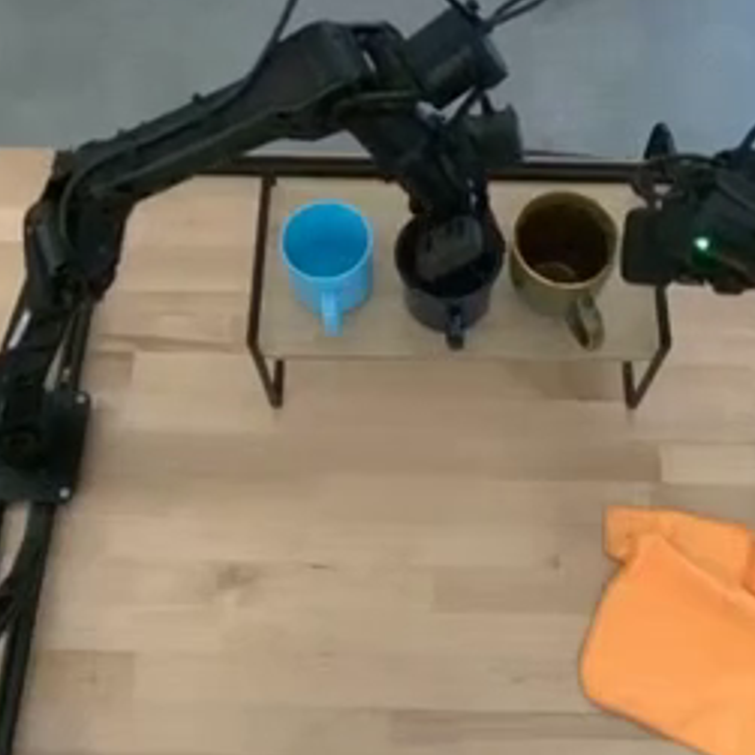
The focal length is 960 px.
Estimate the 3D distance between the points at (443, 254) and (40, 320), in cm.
34.3
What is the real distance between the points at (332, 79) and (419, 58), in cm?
8.0
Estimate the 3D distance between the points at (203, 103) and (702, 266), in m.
0.422
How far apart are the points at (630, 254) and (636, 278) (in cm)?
2.0
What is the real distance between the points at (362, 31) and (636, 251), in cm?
27.7
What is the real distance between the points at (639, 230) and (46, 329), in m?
0.504
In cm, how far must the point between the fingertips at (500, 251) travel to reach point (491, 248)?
1.6
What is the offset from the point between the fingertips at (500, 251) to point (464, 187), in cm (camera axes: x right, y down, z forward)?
-3.6, -4.5, -8.9
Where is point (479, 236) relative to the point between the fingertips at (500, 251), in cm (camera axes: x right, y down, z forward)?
-2.4, -0.4, -10.7
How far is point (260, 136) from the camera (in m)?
0.706
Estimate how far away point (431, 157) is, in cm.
77.4
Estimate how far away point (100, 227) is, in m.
0.711
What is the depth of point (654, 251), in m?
0.779
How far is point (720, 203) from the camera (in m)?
0.665
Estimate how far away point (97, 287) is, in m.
0.751
